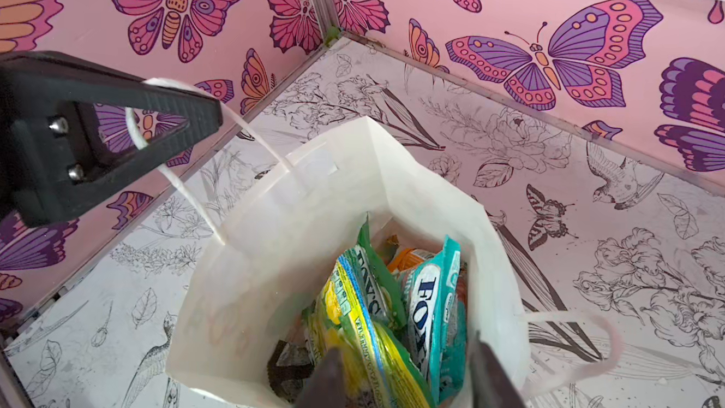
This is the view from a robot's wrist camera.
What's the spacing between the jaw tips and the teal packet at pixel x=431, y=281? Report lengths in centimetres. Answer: Approximately 21.8 centimetres.
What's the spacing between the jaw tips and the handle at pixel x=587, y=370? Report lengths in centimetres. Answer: Approximately 41.3 centimetres.
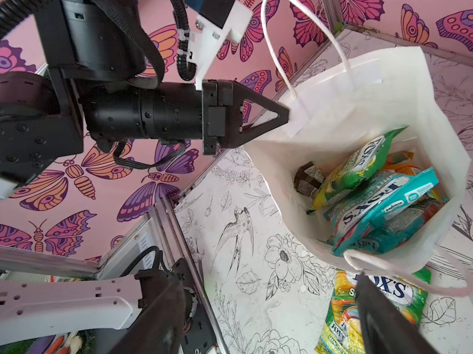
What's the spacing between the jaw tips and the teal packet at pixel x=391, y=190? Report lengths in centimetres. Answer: Approximately 22.2 centimetres.
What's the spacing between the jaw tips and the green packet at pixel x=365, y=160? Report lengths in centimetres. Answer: Approximately 27.5 centimetres.
